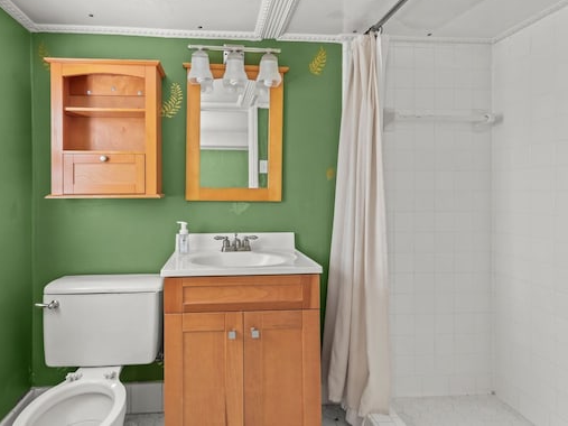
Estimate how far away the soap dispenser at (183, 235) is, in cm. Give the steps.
Endpoints: (183, 220), (182, 254)
True size ≈ 18.3 cm
Size in pixels = √((183 - 182)² + (254 - 220)²) = 34 px
Focal length ≈ 380 px
Distance = focal length · true size / size in pixels = 380 · 18.3 / 34 = 204.5 cm
